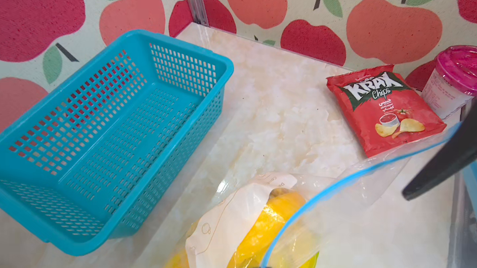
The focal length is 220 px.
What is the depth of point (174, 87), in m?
0.511
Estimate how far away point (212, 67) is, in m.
0.428
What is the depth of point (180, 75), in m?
0.481
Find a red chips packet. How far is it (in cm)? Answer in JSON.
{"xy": [389, 115], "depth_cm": 42.7}
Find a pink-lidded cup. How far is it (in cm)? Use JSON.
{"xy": [465, 64], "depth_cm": 37.3}
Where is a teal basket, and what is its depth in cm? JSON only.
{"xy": [80, 170], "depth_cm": 42.4}
